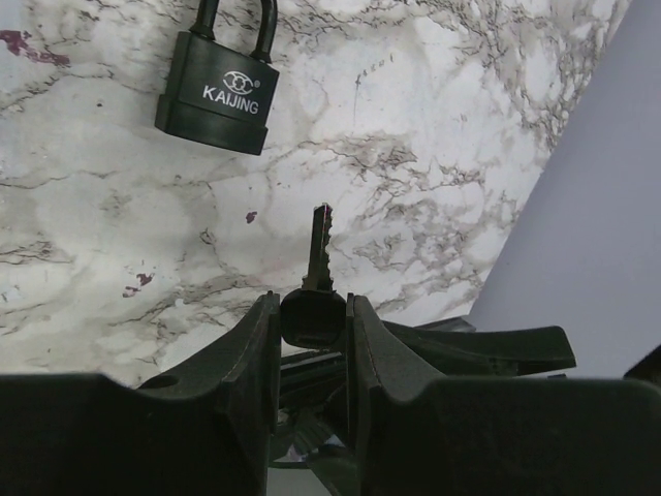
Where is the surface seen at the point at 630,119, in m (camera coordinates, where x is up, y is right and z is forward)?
(0.173, 0.383, 0.517)

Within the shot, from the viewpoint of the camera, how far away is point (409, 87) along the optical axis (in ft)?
1.052

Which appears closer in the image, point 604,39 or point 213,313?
point 213,313

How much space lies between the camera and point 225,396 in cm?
6.4

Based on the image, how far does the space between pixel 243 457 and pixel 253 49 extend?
0.217 metres

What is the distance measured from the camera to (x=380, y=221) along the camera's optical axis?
382 mm

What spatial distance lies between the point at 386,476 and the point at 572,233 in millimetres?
605

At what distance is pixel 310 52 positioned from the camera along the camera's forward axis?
25.0cm

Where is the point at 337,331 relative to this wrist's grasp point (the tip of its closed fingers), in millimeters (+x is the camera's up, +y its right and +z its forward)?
(-10, 8, 1)

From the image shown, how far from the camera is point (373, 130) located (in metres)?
0.318

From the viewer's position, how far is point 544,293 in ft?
1.947

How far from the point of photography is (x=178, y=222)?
0.816 ft

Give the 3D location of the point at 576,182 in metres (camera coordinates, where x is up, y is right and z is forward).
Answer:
(0.098, 0.338, 0.559)

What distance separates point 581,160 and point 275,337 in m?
0.586

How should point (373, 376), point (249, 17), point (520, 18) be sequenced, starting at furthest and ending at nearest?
point (520, 18) → point (249, 17) → point (373, 376)

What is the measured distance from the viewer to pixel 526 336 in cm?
21.1

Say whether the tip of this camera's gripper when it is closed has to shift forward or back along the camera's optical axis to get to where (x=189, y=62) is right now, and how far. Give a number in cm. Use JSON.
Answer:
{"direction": "forward", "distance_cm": 3.9}

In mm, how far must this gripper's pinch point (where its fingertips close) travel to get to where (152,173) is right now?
136

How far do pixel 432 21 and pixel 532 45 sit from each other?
16.6cm

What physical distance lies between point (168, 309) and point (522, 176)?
0.466 metres

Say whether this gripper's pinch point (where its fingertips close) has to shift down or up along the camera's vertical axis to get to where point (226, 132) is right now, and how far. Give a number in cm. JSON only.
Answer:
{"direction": "up", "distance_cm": 8.1}

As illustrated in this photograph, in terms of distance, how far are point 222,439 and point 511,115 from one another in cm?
47.1

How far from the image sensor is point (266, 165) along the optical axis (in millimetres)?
270

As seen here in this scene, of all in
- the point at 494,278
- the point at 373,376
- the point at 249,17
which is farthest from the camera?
the point at 494,278

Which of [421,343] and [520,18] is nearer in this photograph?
[421,343]

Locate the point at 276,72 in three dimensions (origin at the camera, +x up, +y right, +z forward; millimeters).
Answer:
(98, -31, 219)

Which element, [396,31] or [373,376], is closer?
[373,376]
